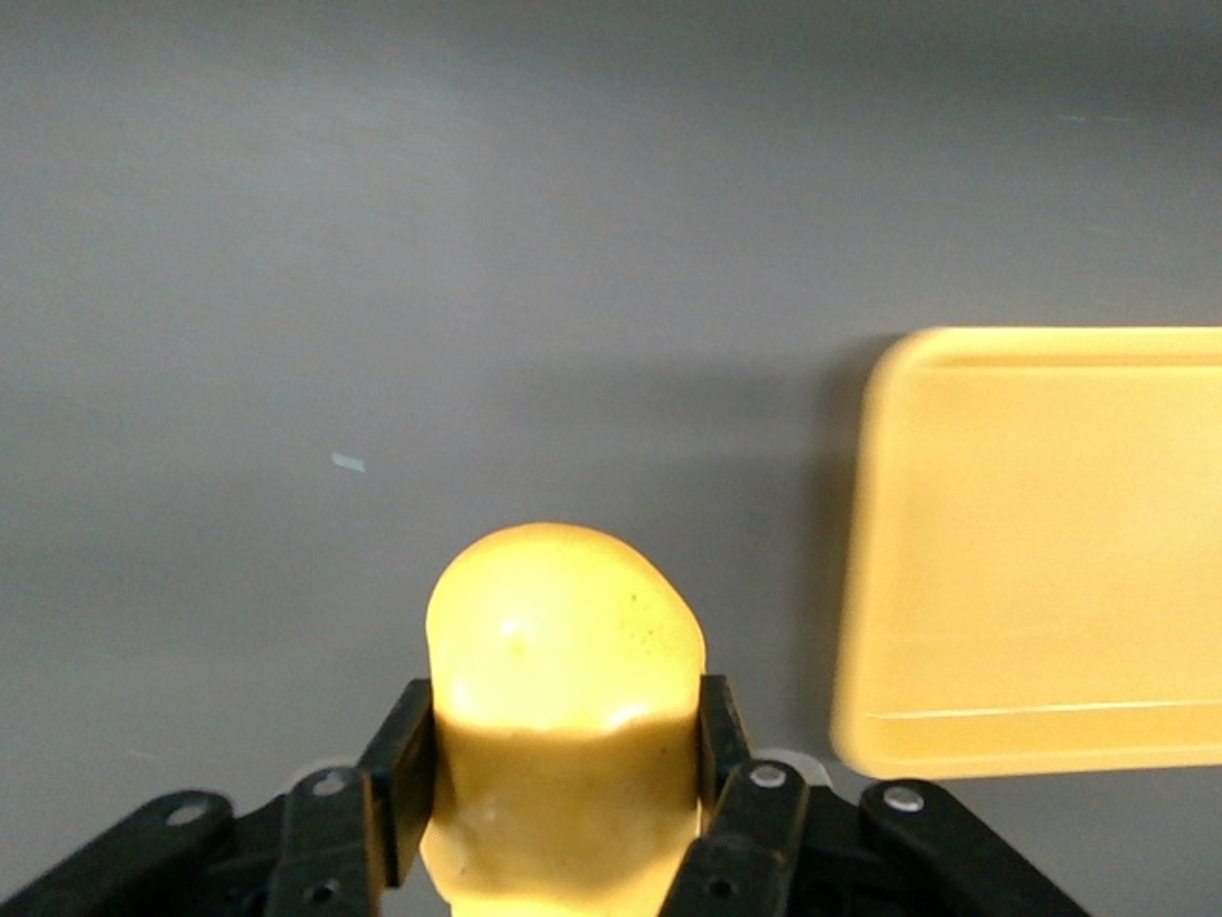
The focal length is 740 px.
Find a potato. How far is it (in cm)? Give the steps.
Location: (566, 631)
Opposite edges: (433, 718), (696, 724)
Span in the image = √((696 − 433)² + (724 − 718)²) = 263 px
Real span ≈ 5.0 cm
Depth = focal length × real span ÷ span in the image = 740 × 5.0 ÷ 263 = 14.1 cm
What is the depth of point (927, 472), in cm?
39.7
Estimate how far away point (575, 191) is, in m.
0.349
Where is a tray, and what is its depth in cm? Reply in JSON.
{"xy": [1039, 554], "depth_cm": 41.6}
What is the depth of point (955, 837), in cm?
9.8
